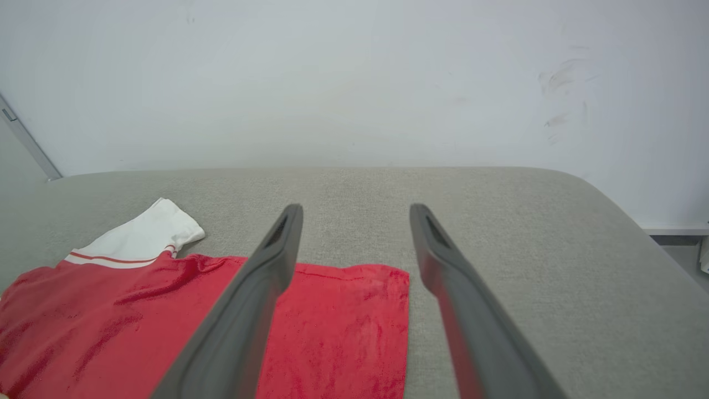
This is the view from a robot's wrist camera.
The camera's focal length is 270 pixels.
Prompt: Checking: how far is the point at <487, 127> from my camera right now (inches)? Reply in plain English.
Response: I'd say 23.3 inches.

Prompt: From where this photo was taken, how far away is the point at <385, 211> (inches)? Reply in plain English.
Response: 14.5 inches, roughly.

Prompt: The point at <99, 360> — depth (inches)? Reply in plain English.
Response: The camera is 9.0 inches from the point at <99, 360>.

